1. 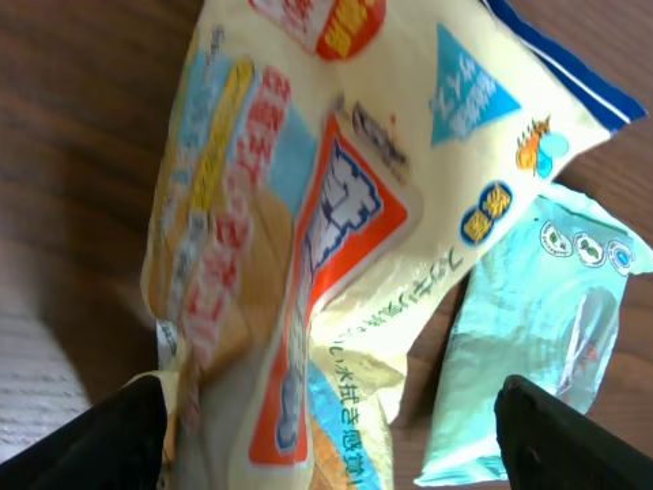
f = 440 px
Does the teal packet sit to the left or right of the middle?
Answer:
right
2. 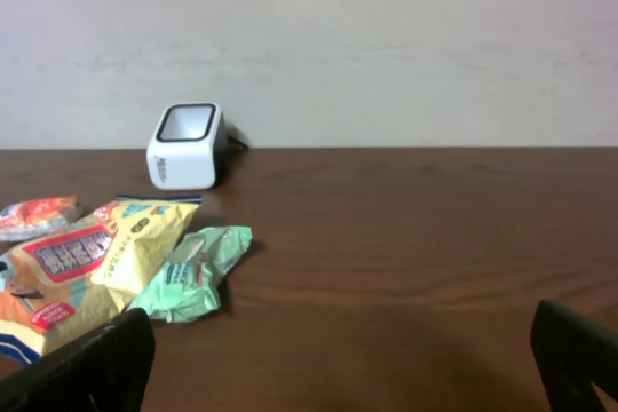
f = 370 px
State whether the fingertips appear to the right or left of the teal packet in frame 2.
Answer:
right
